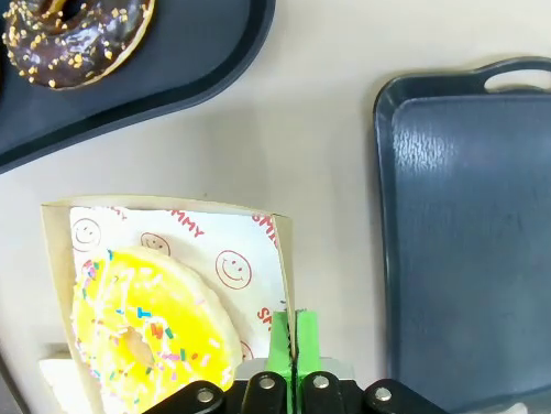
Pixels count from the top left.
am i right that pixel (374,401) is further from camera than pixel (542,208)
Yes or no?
No.

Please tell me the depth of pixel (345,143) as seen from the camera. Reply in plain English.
Maybe 32.6 centimeters.

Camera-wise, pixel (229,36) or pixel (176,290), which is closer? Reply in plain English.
Pixel (176,290) is in front.

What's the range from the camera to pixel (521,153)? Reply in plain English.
Roughly 31.0 centimeters.

